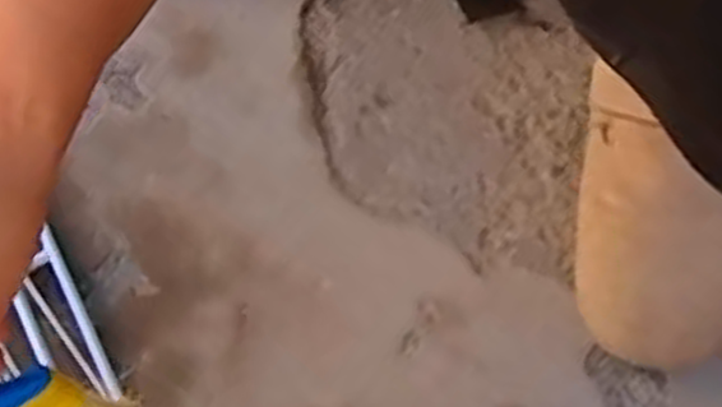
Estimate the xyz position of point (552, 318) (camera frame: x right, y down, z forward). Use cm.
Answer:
(9.7, 5.8, 51.7)

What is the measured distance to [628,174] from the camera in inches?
19.21

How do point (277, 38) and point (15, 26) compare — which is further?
point (277, 38)

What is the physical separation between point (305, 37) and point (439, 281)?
16.1 cm

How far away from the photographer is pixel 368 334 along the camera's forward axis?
50.9 centimetres

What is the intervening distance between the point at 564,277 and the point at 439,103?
0.386 ft

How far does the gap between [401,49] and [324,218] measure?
0.113 m

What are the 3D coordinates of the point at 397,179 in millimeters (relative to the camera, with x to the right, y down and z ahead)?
(19, -13, 543)

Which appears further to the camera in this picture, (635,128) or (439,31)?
(439,31)

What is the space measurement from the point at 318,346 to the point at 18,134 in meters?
0.242

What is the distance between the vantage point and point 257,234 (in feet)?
1.712

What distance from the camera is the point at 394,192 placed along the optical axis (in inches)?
21.30

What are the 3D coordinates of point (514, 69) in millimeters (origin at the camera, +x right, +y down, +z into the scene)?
(87, -76, 569)

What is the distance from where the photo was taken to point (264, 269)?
516 mm

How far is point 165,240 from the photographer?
52.6 cm

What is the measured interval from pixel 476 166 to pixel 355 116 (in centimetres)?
7.2

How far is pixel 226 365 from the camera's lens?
1.637 ft

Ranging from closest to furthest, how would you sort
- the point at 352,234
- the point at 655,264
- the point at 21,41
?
1. the point at 21,41
2. the point at 655,264
3. the point at 352,234

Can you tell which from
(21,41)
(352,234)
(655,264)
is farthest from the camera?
(352,234)

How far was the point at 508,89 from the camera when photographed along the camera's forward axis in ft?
1.852

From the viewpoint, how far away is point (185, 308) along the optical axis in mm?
510

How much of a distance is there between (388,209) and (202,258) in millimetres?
103
